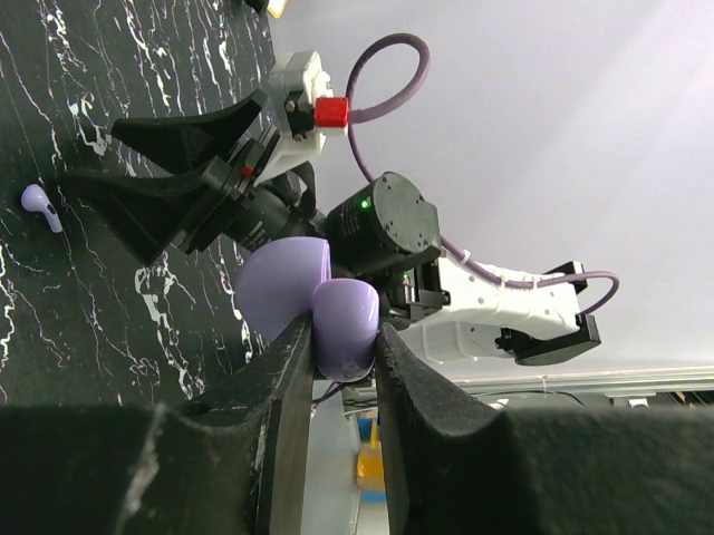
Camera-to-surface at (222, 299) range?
49.4 cm
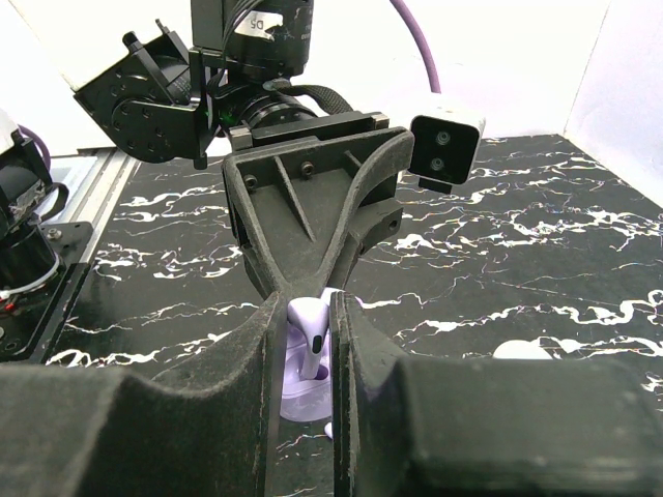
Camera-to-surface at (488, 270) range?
43.1 cm
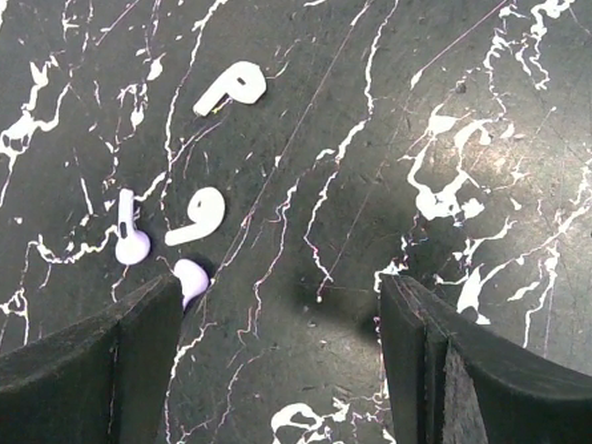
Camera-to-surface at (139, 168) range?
23.6 cm
